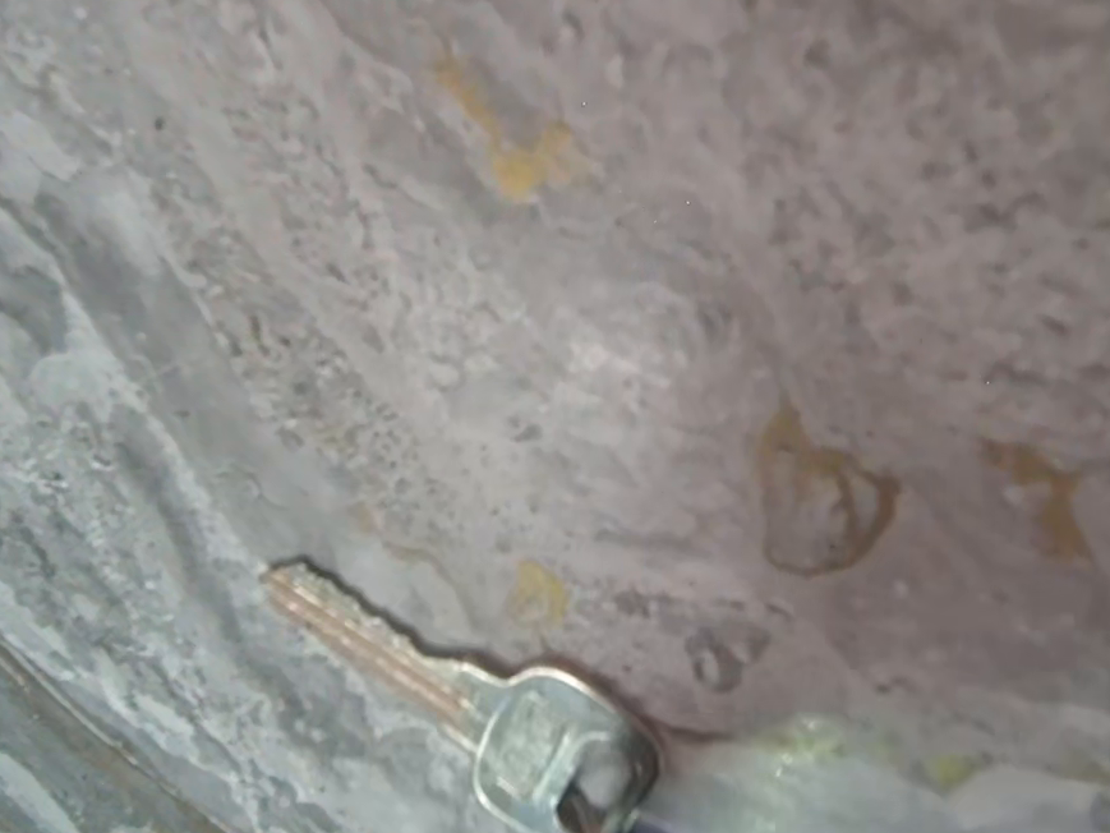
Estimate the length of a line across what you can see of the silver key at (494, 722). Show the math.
Physical size ≈ 5.4 cm
Edges: (266, 592), (641, 807)
Apparent size = √((641 − 266)² + (807 − 592)²) = 432 px
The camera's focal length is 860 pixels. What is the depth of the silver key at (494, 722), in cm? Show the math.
Depth = focal length × physical size / apparent size = 860 × 5.4 / 432 = 10.8 cm
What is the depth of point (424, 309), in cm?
8.7
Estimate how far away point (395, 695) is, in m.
0.11
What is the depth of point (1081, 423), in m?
0.07
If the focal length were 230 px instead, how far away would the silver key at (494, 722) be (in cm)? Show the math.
Depth = focal length × physical size / apparent size = 230 × 5.4 / 432 = 2.9 cm
